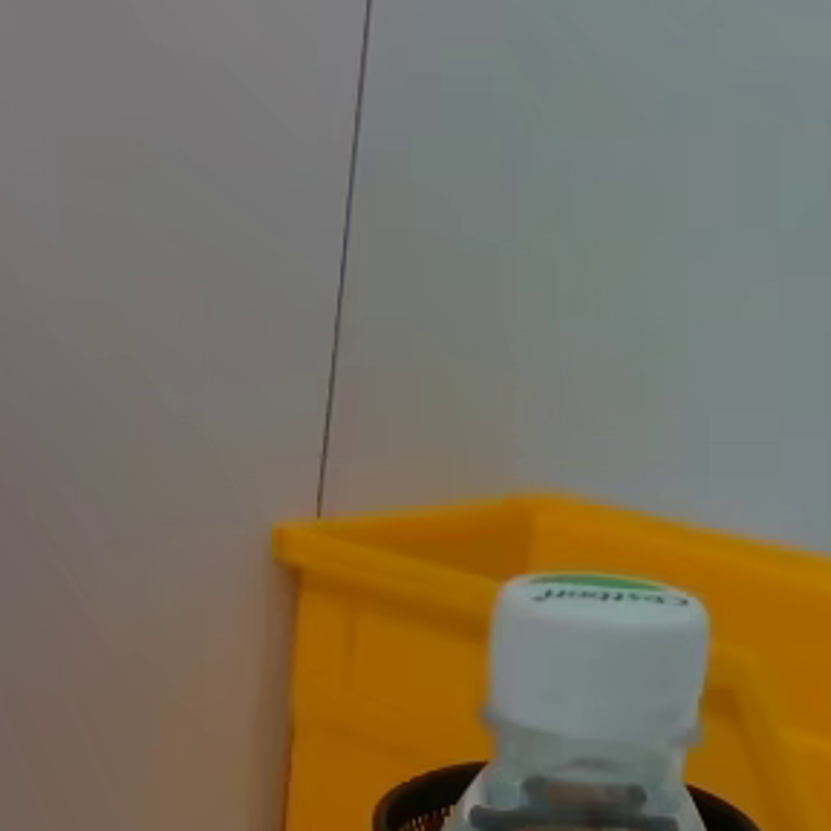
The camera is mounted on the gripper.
(1) the bottle cap seen at column 592, row 650 how wide
Use inches.
Solution: ~1.2 inches
